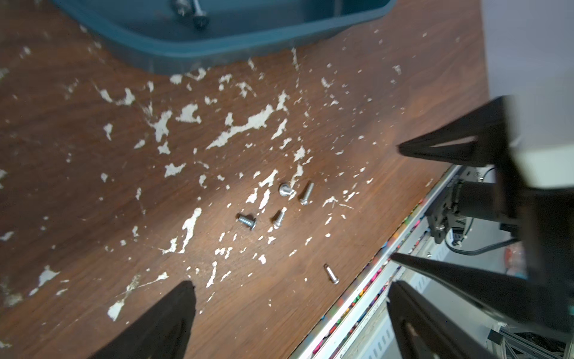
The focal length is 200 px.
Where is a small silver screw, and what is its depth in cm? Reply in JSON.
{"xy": [303, 201], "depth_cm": 20.7}
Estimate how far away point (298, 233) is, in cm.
21.2
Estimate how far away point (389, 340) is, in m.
0.306
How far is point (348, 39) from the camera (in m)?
0.230
